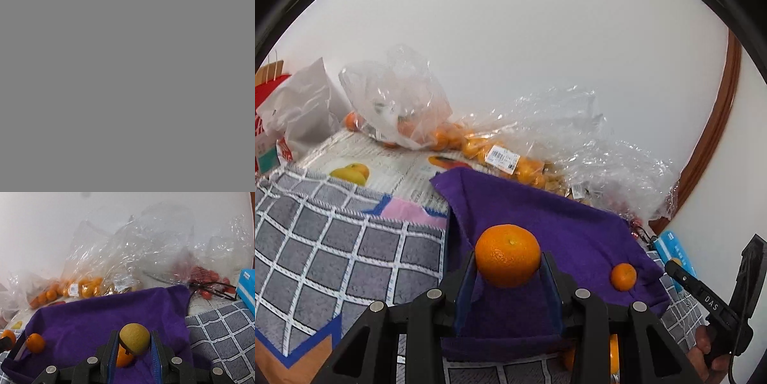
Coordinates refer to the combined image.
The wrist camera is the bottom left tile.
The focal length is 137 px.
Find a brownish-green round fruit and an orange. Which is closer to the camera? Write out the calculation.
Brownish-green round fruit: pixel (135, 342), depth ≈ 10.8 cm
Orange: pixel (35, 342), depth ≈ 20.4 cm
Depths: 10.8 < 20.4
Closer: brownish-green round fruit
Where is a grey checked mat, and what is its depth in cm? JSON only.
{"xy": [232, 344], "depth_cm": 16.2}
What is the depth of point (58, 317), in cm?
30.0
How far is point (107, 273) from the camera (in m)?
0.372
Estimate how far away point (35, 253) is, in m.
0.434
